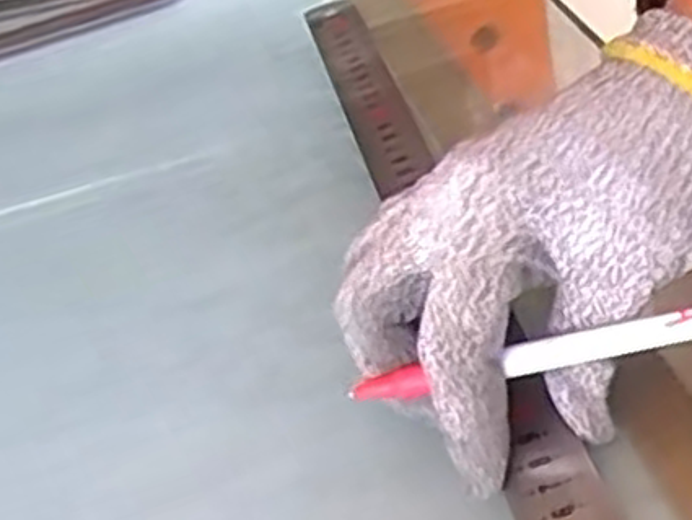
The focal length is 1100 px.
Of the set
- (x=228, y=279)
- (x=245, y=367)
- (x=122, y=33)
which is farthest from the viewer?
(x=122, y=33)

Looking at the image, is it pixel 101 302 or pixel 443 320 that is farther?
pixel 101 302

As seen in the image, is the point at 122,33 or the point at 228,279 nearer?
the point at 228,279

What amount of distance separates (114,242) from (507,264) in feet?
0.722

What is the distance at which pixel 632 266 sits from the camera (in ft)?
0.991

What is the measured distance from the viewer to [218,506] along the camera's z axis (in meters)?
0.347

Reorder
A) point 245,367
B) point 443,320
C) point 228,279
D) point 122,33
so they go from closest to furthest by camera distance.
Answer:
point 443,320, point 245,367, point 228,279, point 122,33

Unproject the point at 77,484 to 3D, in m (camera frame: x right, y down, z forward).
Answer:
(-0.085, 0.072, 0.368)

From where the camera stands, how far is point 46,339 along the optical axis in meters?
0.421

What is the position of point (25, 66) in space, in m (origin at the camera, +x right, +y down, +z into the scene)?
(-0.168, -0.103, 0.627)

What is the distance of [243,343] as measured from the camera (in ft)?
1.303

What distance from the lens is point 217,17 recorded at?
0.660 metres

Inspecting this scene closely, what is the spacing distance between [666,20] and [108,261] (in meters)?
0.247

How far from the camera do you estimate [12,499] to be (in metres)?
0.366

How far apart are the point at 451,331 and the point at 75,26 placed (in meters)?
0.423

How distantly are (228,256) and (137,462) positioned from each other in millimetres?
101

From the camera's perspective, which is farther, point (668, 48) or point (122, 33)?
point (122, 33)

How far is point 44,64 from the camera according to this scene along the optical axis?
630 millimetres

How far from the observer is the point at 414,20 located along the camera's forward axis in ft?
2.722

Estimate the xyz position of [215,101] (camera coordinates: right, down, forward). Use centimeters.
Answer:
(-7.4, -9.1, 66.5)

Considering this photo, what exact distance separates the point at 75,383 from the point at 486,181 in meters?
0.183

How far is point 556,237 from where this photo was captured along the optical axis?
0.990ft

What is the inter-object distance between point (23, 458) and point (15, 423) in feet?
0.059
